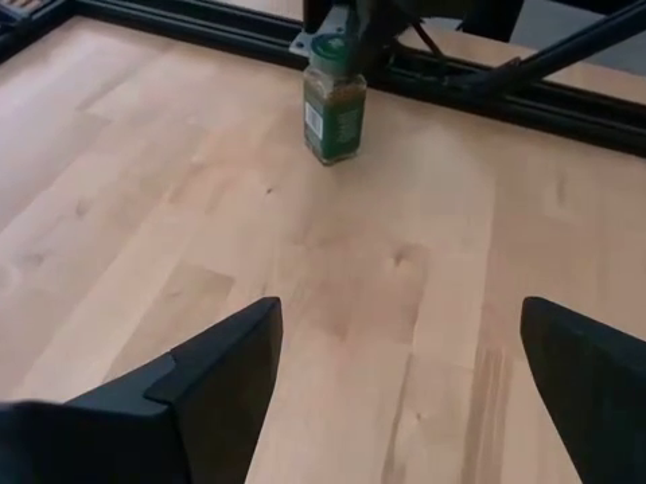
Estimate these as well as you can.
Is the gap between the camera and pixel (489, 406) smaller than 50 centimeters? Yes
Pixel (111, 417) is how far from the camera in cm? No need to be exact. Approximately 5 centimeters
Compute the norm of the vector from pixel (22, 383) to pixel (111, 417). Measure in cm. No need to be exact. Approximately 30 centimeters
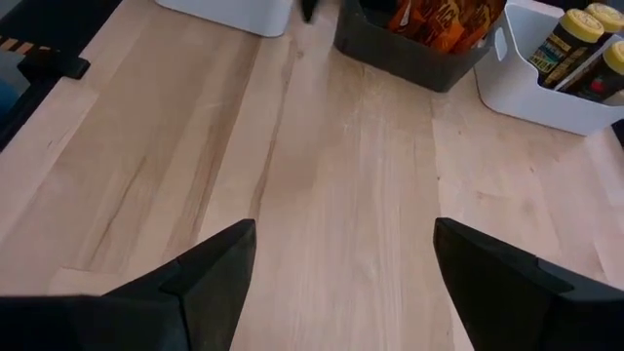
Is the gap between the camera and pixel (182, 189) smaller than 38 centimeters? Yes
Pixel (473, 251) is how far from the camera in cm? No need to be exact. Approximately 8 centimeters
Compute the norm of the vector from pixel (473, 251) to pixel (142, 187). Measure in cm. No need to be exact. Approximately 28 centimeters
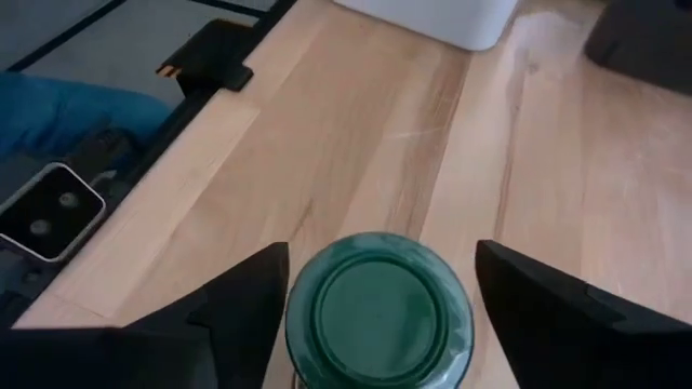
Is the gap between the camera and pixel (49, 171) smaller than 10 centimeters? No
Pixel (518, 148) is how far from the camera in cm? No need to be exact. Approximately 25 centimeters
Compute the norm of the vector from pixel (129, 30) to pixel (214, 144). Measure in cm. No need to be exact. Approximately 188 centimeters
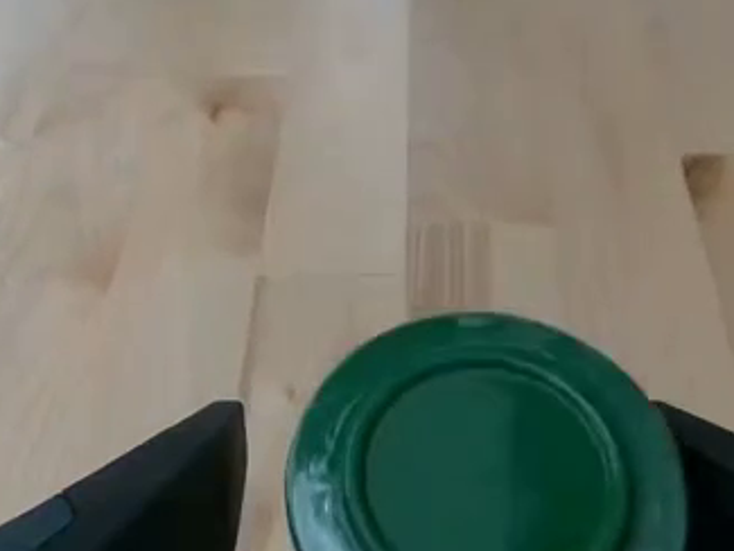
Is the gap between the camera and pixel (16, 335) smaller than 10 centimeters? No
Pixel (626, 10) is how far from the camera in cm? No need to be exact. Approximately 31 centimeters
Compute the norm of the vector from pixel (665, 46) to pixel (626, 10). Measure in cm. No need to be exact. Approximately 3 centimeters
